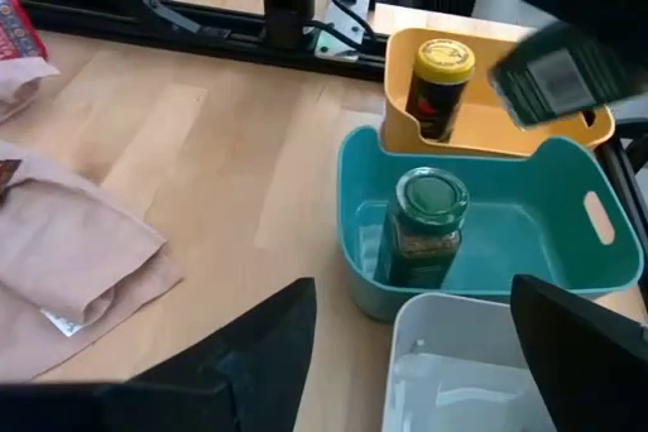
Will the fingertips stop short of the white bin located at (464, 408) if the gripper is pushed forward 7 in?
A. No
B. Yes
-> A.
From the small jar located at (444, 58) to the white bin located at (464, 408): what is the 3D move in camera-relative left/right, up/down and forward/back?
A. right by 0 in, up by 10 in and back by 2 in
B. right by 0 in, down by 10 in and back by 2 in
-> B.
From the camera's view, is my hand to the left of the teal bin located at (531, 234)?
A. Yes
B. No
-> A.
To reach the small jar, which vertical direction in the picture must the teal bin located at (531, 234) travel?
A. up
B. down
-> A.
